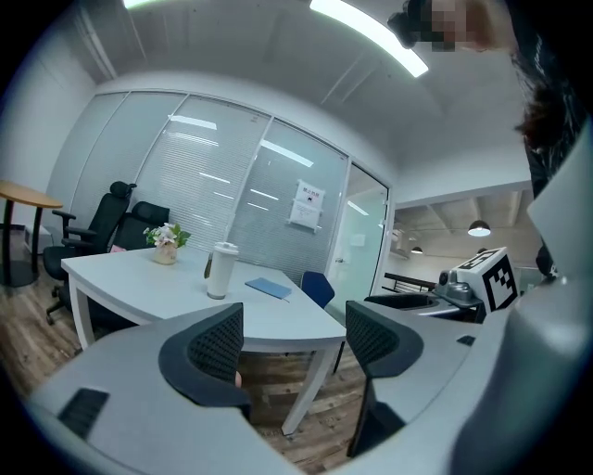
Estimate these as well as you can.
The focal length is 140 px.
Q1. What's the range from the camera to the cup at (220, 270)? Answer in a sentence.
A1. The z-distance from the camera to the cup at (220, 270) is 441mm.

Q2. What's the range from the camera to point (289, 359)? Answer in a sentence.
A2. The z-distance from the camera to point (289, 359) is 1087mm.

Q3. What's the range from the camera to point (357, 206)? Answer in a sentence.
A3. The z-distance from the camera to point (357, 206) is 1904mm.

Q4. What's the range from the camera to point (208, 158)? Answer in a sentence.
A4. The z-distance from the camera to point (208, 158) is 1132mm.

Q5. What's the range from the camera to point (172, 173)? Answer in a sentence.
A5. The z-distance from the camera to point (172, 173) is 1011mm.

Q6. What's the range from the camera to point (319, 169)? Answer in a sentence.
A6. The z-distance from the camera to point (319, 169) is 1580mm.

